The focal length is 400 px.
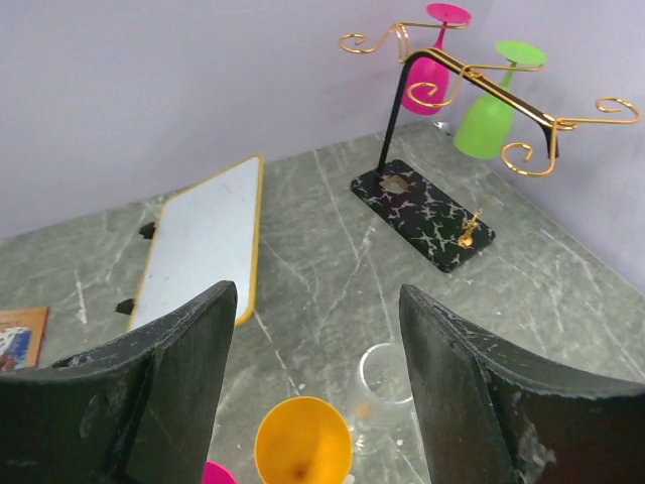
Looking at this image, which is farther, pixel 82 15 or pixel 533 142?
pixel 533 142

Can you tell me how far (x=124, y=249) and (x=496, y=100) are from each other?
0.647 m

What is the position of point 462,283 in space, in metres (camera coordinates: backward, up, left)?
(-0.656, -0.065, -0.234)

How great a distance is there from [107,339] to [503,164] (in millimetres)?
843

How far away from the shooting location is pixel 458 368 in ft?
0.290

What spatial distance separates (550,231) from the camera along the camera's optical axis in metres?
0.755

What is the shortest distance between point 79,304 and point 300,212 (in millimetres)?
386

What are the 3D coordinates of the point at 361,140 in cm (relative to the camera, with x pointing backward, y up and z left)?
(-89.5, 23.6, -9.0)

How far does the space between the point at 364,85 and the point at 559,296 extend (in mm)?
537

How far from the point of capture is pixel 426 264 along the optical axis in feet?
2.220

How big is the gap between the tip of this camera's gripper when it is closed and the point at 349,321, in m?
0.458

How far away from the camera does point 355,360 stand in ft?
1.821

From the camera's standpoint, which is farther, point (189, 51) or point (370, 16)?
point (370, 16)

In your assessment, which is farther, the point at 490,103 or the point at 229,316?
the point at 490,103

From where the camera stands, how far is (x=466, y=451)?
0.270 feet

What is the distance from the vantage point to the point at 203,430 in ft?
0.361

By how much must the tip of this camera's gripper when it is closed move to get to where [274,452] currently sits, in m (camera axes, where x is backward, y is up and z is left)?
(-0.233, -0.184, 0.047)

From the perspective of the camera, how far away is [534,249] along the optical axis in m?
0.719

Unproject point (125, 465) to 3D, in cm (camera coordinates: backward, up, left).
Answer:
(-6.7, -3.8, 3.4)

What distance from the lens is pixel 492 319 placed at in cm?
61.7

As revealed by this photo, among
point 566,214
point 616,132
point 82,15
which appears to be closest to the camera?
point 82,15

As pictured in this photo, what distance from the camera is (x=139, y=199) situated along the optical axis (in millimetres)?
725

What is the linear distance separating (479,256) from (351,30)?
1.512 feet

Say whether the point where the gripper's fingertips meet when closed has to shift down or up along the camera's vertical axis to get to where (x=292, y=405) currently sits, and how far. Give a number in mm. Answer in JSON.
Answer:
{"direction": "down", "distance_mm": 129}

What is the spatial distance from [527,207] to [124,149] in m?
0.761

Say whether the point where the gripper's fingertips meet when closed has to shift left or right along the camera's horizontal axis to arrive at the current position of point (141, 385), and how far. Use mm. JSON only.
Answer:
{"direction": "left", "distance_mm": 35}

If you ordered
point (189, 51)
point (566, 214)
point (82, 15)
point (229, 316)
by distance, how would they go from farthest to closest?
1. point (566, 214)
2. point (189, 51)
3. point (82, 15)
4. point (229, 316)
